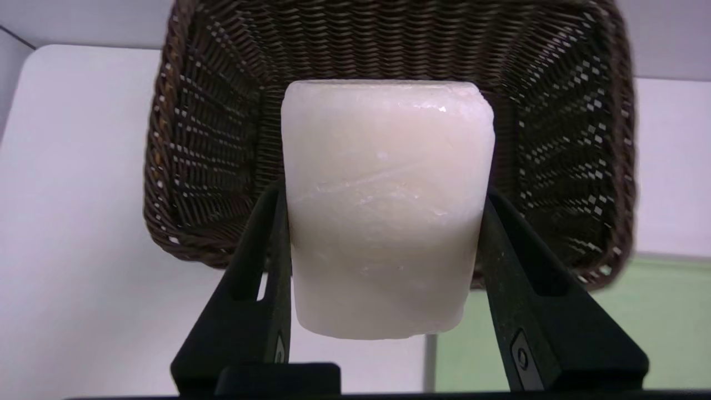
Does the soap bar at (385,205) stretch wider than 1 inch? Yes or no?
yes
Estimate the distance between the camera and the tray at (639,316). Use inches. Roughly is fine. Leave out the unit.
11
